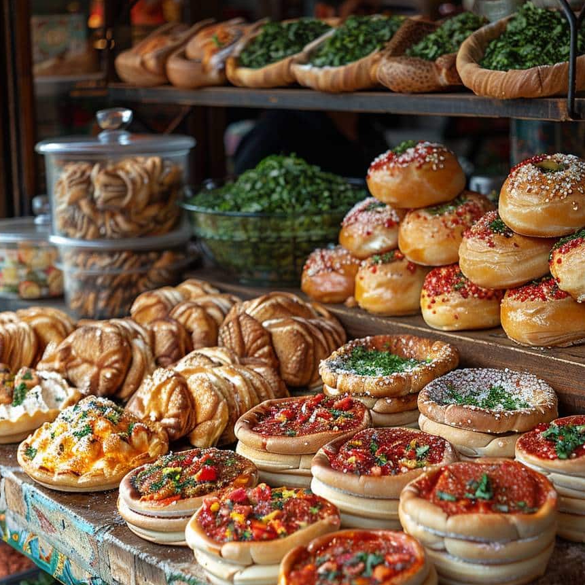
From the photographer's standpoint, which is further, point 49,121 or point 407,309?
point 49,121

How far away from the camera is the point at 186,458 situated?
7.98 feet

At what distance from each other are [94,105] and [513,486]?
3611mm

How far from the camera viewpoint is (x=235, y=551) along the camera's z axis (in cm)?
195

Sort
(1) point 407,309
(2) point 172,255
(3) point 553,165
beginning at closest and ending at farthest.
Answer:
(3) point 553,165 → (1) point 407,309 → (2) point 172,255

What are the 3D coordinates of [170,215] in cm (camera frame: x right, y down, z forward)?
(-52, -33, 401)

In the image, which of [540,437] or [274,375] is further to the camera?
[274,375]

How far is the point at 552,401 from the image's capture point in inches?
98.0

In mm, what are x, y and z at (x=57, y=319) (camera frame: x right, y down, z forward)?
(-900, 104, 3599)

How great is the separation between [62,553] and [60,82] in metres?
3.03

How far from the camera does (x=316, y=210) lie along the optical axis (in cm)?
365

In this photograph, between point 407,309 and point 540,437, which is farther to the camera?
point 407,309

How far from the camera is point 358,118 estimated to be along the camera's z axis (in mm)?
5648

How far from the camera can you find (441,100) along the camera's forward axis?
9.93 ft

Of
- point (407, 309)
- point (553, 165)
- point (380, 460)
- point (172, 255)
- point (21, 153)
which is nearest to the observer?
point (380, 460)

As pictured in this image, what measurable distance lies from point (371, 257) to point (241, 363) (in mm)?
609

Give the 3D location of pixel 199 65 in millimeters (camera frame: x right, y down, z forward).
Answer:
(-402, -979, 4077)

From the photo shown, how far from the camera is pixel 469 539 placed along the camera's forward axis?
1.91 m

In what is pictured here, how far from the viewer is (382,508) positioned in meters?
2.14

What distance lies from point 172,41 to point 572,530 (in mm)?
3073

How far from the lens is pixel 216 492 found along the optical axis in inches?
88.0

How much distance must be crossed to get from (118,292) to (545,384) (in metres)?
2.01

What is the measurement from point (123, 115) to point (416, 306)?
1.66 meters
